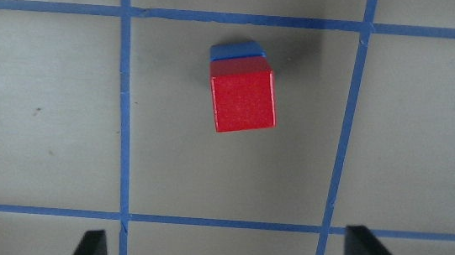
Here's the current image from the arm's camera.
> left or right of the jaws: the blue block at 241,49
Right, I think.
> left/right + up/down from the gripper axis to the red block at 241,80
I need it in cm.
The alignment correction needed for the red block at 241,80 in the gripper's own frame is 2.4 cm to the right and 5.3 cm up.
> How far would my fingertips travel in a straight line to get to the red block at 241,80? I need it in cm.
16.0 cm in a straight line.
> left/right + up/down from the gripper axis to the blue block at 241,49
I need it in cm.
Go 3.2 cm to the right and 7.7 cm up.
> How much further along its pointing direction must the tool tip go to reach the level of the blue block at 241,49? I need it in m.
The blue block at 241,49: 0.215 m.
